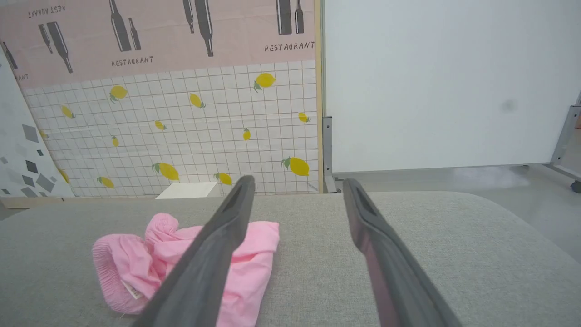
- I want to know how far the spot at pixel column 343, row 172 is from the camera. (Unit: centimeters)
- 110 centimeters
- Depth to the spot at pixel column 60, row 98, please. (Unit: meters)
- 0.89 meters
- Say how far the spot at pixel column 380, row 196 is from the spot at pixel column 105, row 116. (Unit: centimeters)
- 110 centimeters
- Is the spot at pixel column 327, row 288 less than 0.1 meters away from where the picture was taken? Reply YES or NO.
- NO
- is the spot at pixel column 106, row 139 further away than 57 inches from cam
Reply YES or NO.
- NO
